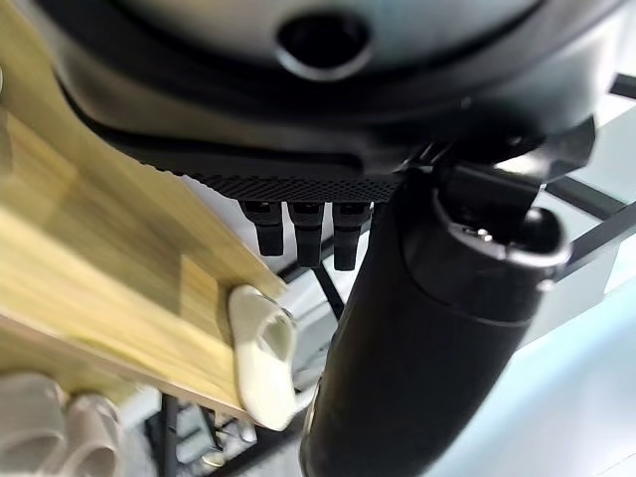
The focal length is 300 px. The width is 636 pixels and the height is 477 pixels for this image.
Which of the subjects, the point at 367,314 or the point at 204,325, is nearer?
the point at 367,314

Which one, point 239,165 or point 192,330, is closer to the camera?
point 239,165

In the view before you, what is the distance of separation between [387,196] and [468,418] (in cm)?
5.7

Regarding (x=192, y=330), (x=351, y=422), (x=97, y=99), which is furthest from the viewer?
(x=192, y=330)

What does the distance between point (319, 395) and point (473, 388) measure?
0.05 m

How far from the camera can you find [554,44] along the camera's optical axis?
3.8 centimetres

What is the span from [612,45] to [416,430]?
81 mm

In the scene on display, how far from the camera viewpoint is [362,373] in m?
0.07

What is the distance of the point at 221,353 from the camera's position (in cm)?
40.1

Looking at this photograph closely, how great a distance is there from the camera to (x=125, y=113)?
2.05 inches

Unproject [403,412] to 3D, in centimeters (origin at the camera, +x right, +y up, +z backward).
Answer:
(1.7, -3.9, -7.2)

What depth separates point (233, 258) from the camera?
500 mm

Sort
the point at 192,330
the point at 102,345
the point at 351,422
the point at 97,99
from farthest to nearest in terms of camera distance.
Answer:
the point at 192,330
the point at 102,345
the point at 351,422
the point at 97,99

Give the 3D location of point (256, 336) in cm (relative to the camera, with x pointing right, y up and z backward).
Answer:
(-11.0, -12.5, -43.5)

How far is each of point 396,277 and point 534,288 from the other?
0.02m

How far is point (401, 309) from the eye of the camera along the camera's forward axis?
2.41 inches

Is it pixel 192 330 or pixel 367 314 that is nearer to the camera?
pixel 367 314

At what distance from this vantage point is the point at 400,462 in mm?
81

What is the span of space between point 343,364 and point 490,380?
34 mm

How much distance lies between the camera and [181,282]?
41.1cm

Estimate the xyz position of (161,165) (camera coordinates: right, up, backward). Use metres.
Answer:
(-0.037, 0.018, -0.065)

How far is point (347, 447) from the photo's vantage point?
8.5cm

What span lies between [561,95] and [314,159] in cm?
4.0
